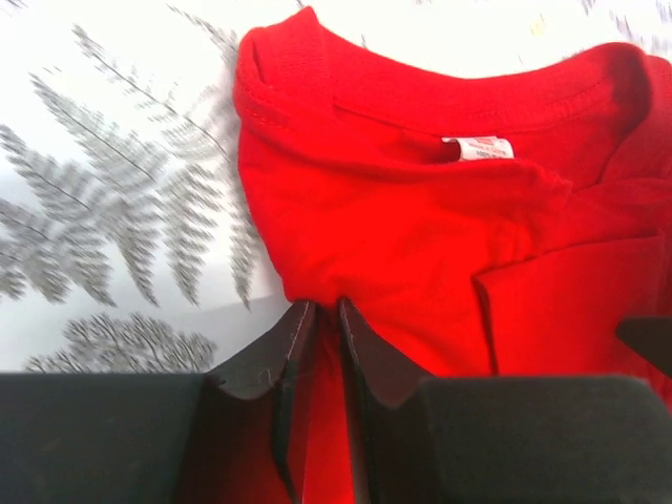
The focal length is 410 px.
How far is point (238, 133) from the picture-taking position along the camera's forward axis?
140mm

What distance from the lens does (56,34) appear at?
0.120 metres

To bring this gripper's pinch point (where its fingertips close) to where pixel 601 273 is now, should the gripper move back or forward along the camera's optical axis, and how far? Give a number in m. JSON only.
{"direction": "forward", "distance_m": 0.026}

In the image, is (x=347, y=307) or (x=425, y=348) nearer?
(x=347, y=307)

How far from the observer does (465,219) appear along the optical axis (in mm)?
155

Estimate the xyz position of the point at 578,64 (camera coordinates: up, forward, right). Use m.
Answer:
(0.085, 0.180, 0.111)

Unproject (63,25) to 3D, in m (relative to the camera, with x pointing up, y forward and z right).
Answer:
(0.068, 0.121, -0.078)

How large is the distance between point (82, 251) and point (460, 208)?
12.9cm

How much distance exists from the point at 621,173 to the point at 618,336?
0.074 meters

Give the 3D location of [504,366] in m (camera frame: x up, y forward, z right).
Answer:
(-0.044, 0.161, 0.070)

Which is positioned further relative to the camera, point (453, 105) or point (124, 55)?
point (453, 105)

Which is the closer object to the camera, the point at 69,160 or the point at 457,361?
the point at 69,160

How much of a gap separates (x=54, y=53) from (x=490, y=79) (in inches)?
6.12

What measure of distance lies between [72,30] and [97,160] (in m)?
0.038

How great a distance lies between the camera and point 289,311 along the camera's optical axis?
0.125 metres

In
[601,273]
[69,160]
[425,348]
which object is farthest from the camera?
[601,273]

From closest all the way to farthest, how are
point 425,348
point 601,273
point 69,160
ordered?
1. point 69,160
2. point 425,348
3. point 601,273

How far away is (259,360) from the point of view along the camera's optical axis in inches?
3.40

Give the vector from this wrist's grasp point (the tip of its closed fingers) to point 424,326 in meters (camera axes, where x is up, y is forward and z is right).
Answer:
(-0.008, 0.001, 0.037)

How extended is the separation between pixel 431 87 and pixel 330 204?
0.204 ft

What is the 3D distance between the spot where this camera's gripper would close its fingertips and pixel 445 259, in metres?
0.048

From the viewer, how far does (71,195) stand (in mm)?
125

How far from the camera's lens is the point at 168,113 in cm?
13.2

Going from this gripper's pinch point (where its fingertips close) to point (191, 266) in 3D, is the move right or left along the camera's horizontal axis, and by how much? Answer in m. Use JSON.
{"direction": "left", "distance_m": 0.044}

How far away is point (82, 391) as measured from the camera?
33mm

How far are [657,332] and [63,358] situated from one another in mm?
228

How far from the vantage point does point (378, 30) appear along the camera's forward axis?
0.504 feet
